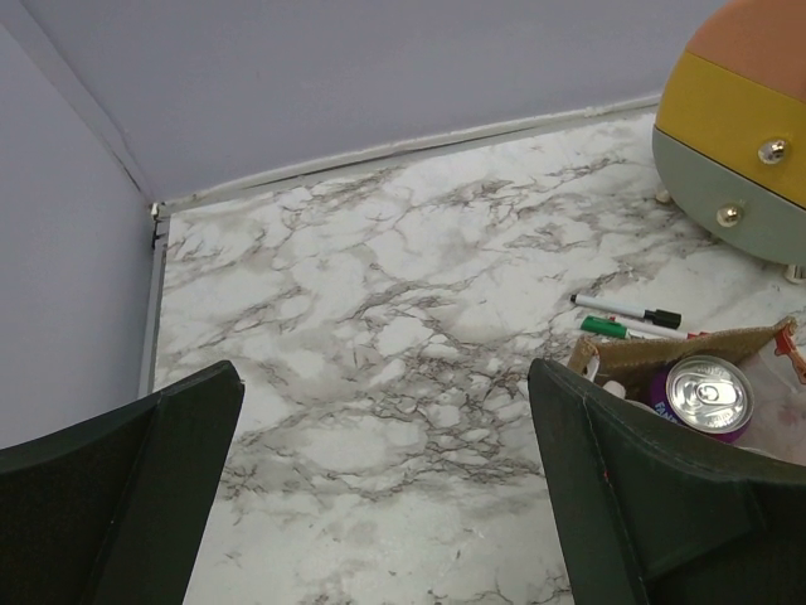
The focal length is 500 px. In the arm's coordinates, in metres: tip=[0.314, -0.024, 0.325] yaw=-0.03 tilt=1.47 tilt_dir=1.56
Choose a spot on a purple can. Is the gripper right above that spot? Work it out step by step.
Purple can: pixel (703, 393)
Spot straight below the gripper: (438, 540)
Offset right in the image ≈ 0.187 m
Offset up in the image ≈ 0.068 m
Image right, in the arm's axes = (cos(yaw), sin(yaw)) = (cos(-0.03), sin(-0.03)) = (1.000, -0.030)
Image up, in the arm's axes = (-sin(yaw), cos(yaw)) = (0.030, 1.000)
Move = offset right * image right + offset up * image up = 0.187 * (1.000, -0.030) + 0.068 * (0.030, 1.000) = (0.189, 0.062) m
Goal = tip + move = (0.314, -0.024) + (0.189, 0.062) = (0.503, 0.038) m
Length of the move = sqrt(0.189^2 + 0.062^2) = 0.199 m
Lined up (within 0.02 m)? 0.199 >= 0.02, so no
